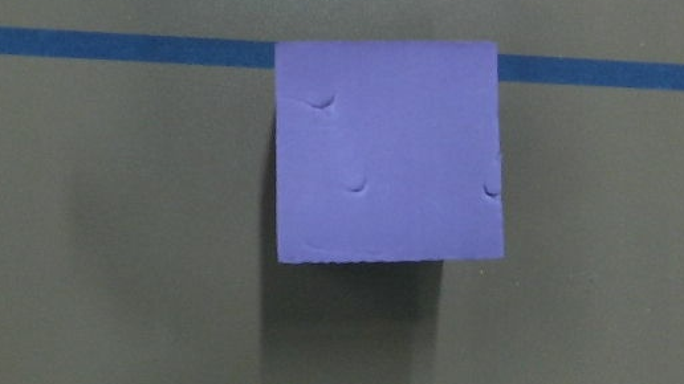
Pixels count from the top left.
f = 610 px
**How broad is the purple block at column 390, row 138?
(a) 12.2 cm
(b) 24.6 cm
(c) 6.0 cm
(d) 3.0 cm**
(c)

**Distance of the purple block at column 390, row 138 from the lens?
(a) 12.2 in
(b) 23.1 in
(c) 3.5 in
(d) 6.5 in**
(d)

